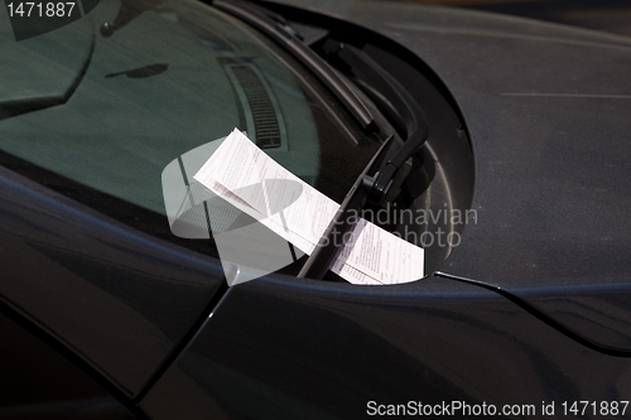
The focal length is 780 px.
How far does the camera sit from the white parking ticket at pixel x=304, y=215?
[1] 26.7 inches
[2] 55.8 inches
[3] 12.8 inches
1
